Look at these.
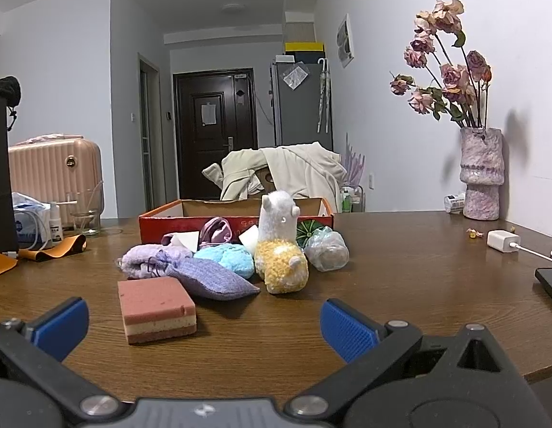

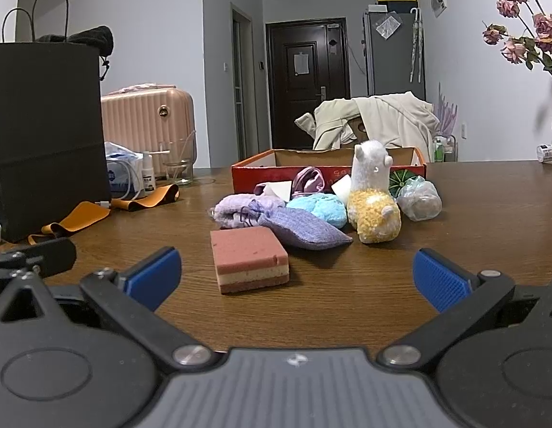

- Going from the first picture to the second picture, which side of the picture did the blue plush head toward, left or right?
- right
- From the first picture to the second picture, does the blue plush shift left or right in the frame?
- right
